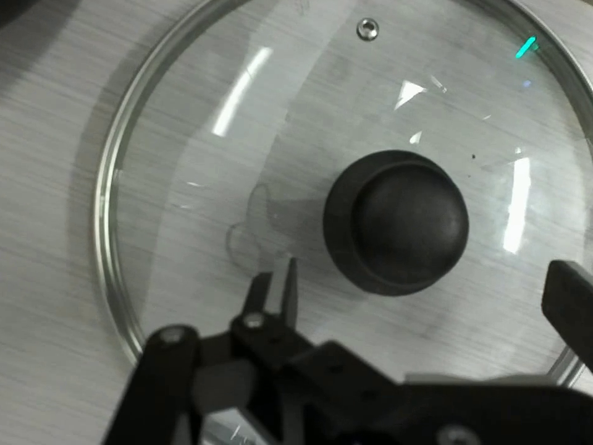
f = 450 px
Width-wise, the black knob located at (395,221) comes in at 6cm.
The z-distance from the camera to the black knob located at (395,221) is 17cm.
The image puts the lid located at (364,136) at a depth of 23cm.
